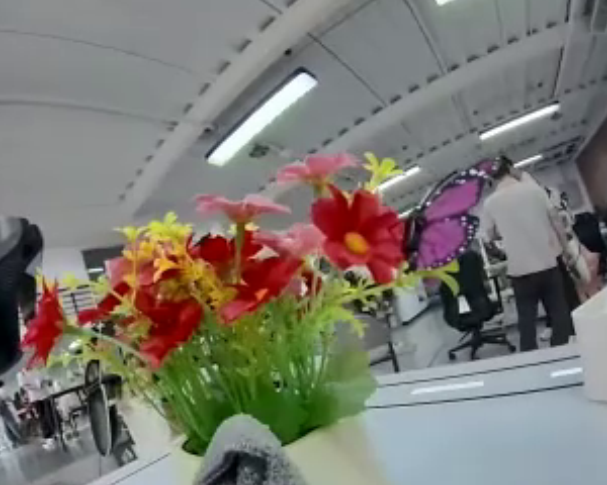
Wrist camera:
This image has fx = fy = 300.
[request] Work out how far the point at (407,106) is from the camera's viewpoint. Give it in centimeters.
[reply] 371.5 cm
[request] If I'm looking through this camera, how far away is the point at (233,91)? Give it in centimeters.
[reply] 248.4 cm
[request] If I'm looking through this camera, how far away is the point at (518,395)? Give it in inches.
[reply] 9.3 in
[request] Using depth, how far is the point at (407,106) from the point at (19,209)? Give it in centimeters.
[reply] 443.2 cm
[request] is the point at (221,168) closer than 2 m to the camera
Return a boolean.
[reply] false
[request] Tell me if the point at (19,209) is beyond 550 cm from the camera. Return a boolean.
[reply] false
